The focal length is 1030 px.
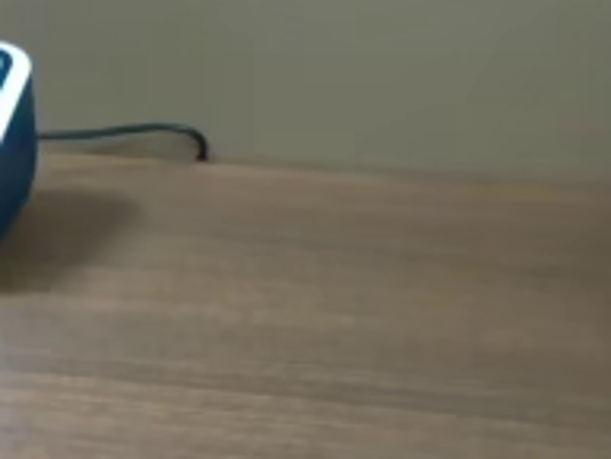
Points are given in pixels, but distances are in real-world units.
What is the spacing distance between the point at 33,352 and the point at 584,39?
1.143 ft

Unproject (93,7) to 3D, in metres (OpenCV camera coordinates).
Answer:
(-0.123, -0.130, 0.605)

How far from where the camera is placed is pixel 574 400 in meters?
0.426

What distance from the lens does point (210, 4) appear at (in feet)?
1.957

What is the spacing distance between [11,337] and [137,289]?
0.215ft

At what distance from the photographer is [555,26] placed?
1.907 ft

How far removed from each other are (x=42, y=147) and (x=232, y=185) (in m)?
0.130

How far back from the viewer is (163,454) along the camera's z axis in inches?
15.38

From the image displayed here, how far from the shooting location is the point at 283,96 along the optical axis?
0.618m

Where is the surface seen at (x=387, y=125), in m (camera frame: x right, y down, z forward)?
(0.050, -0.063, 0.620)

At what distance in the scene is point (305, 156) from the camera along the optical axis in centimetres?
63.5

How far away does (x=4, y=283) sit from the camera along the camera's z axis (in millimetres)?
503

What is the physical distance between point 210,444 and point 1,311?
139mm

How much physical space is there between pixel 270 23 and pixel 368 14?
0.189 feet

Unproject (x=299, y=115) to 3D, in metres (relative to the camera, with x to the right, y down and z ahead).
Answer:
(-0.003, -0.069, 0.623)

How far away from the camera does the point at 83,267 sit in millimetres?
517

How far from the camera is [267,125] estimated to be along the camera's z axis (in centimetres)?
62.8

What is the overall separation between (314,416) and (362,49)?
261 millimetres
